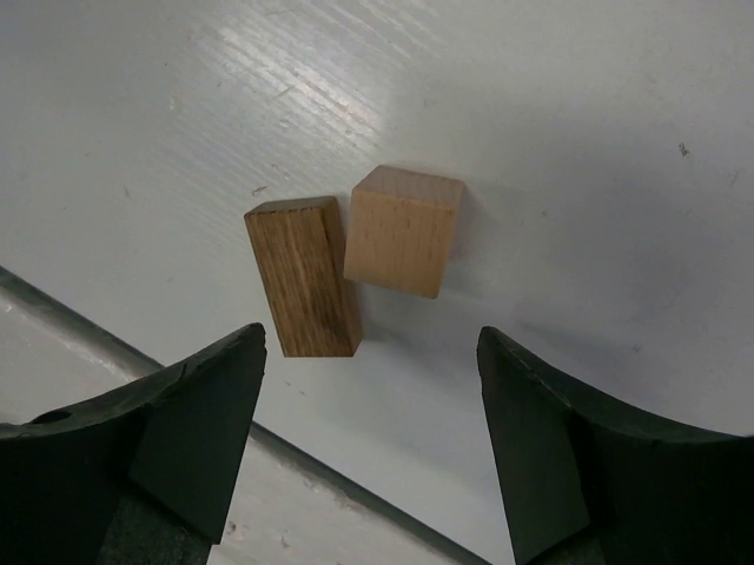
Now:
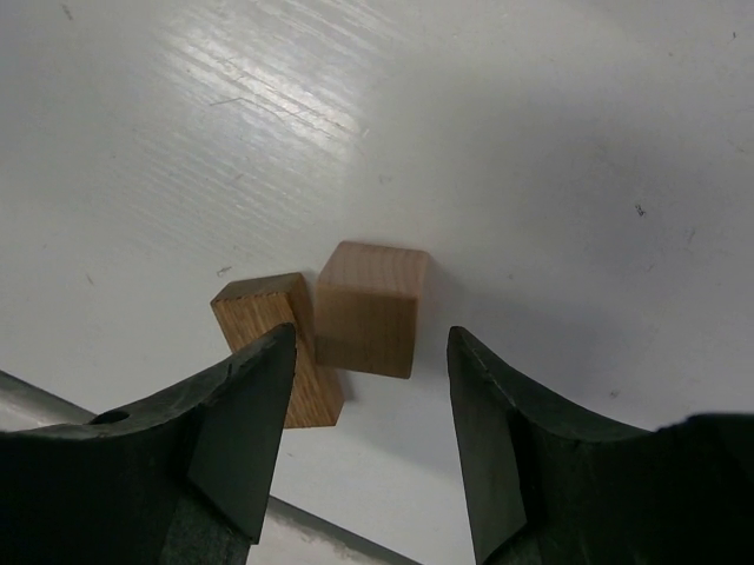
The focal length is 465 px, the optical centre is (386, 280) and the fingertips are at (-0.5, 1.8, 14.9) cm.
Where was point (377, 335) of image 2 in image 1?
[409, 249]
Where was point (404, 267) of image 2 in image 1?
[441, 189]
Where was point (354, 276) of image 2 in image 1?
[391, 189]
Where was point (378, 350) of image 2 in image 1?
[409, 265]
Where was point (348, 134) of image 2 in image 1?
[399, 53]
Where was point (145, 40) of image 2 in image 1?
out of view
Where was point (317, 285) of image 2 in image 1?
[352, 198]
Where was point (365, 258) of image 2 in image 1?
[402, 179]
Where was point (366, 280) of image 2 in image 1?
[403, 193]
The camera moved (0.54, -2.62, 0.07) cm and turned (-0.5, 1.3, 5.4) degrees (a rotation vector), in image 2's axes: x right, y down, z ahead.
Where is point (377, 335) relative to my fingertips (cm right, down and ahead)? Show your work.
Same point in image 1: (409, 249)
Lens distortion: small
Corrected for the turn = (409, 249) rotated by (0.5, -1.3, -5.4) degrees = (395, 243)
Parallax in y = 243 - 335 = -92 px
Pixels from centre = 243 - 280 = -37 px
Depth = (focal length * move down - pixels from centre * move ahead) / parallax = (465 * (-2.62) - (-37) * 0.07) / (-92) = (-1218.3 - (-2.59)) / (-92) = -1215.71 / (-92) = 13.2 cm
Right of the camera = (x - centre x) * depth / focal length = (377 - 386) * 13.2 / 465 = -0.3 cm
Down from the camera = (y - centre y) * depth / focal length = (335 - 280) * 13.2 / 465 = 1.6 cm
From the fingertips = (right, down, depth) - fingertips = (-0.3, 1.6, 13.2) - (-0.5, 1.8, 14.9) = (0.2, -0.2, -1.7) cm
Between the fingers? maybe
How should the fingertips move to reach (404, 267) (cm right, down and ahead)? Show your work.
Same point in image 1: (441, 189)
Lens distortion: small
Corrected for the turn = (441, 189) rotated by (0.5, -1.3, -5.4) degrees = (421, 181)
Parallax in y = 181 - 267 = -86 px
Pixels from centre = 181 - 280 = -99 px
Depth = (focal length * move down - pixels from centre * move ahead) / parallax = (465 * (-2.62) - (-99) * 0.07) / (-86) = (-1218.3 - (-6.93)) / (-86) = -1211.37 / (-86) = 14.1 cm
Right of the camera = (x - centre x) * depth / focal length = (404 - 386) * 14.1 / 465 = 0.5 cm
Down from the camera = (y - centre y) * depth / focal length = (267 - 280) * 14.1 / 465 = -0.4 cm
From the fingertips = (right, down, depth) - fingertips = (0.5, -0.4, 14.1) - (-0.5, 1.8, 14.9) = (1.0, -2.2, -0.8) cm
Between the fingers? no
